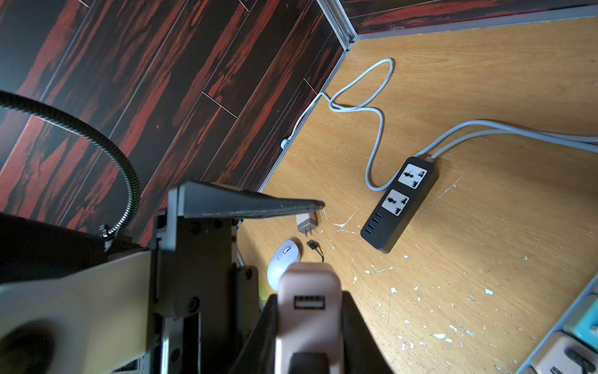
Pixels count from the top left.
what depth is the black power strip near <399, 204> at
a. 0.701 metres
b. 0.345 metres
c. 0.170 metres
d. 0.084 metres

b

Estimate how far the spot at <546, 205> lies from the black power strip near <399, 204> in the physical scene.
a. 0.166 metres
b. 0.083 metres

a

Estimate depth: the spot at <546, 205>.
a. 0.257 metres
b. 0.141 metres
c. 0.852 metres
d. 0.468 metres

a

How far is the spot at <245, 331> from the spot at <450, 270>?
a. 0.295 metres
b. 0.442 metres

a

Distance from the spot at <431, 287> to the spot at <147, 187>?
a. 0.325 metres
b. 0.685 metres
c. 1.440 metres

b

How far is the spot at <346, 81> away from the spot at <173, 83>?
a. 0.456 metres
b. 0.132 metres
c. 0.246 metres
d. 0.071 metres

a

